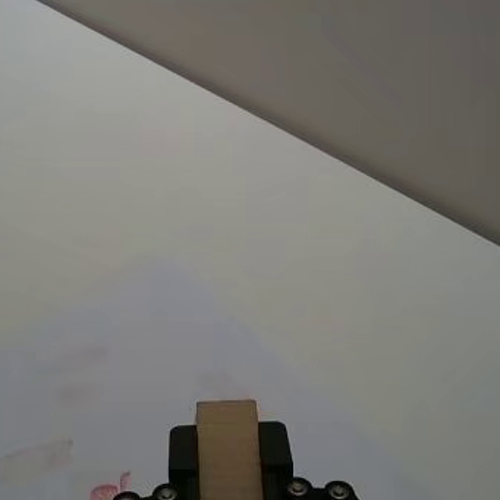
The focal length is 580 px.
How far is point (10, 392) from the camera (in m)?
0.289
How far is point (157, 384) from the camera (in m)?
0.299
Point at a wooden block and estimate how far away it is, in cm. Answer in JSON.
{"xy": [229, 424], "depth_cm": 16.8}
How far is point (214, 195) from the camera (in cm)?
38.5
